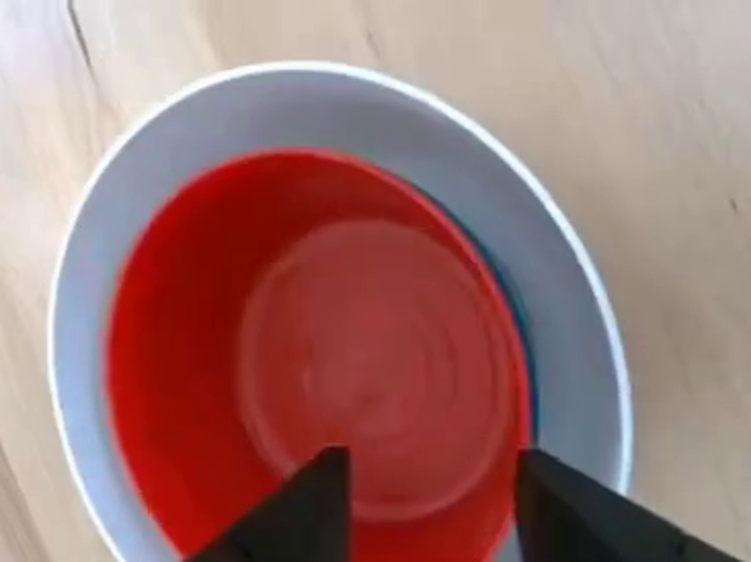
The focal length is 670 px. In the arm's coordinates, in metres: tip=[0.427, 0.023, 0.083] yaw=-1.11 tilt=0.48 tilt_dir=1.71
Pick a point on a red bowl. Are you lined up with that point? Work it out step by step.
Red bowl: pixel (341, 370)
Going straight down, the gripper lands at: (531, 395)
Error right in the picture ~ -0.056 m
Error up in the picture ~ 0.000 m
Picture right, in the arm's axes = (cos(yaw), sin(yaw)) = (cos(-1.11), sin(-1.11)) = (0.445, -0.896)
Picture up, in the arm's axes = (-sin(yaw), cos(yaw)) = (0.896, 0.445)
Move = error right * picture right + error up * picture up = -0.056 * (0.445, -0.896) + 0.000 * (0.896, 0.445) = (-0.025, 0.050) m
New position = tip + move = (0.427, 0.023) + (-0.025, 0.050) = (0.402, 0.073) m
Distance to move = sqrt((-0.025)**2 + 0.050**2) = 0.056 m
Lined up (within 0.02 m)? 0.056 >= 0.02, so no
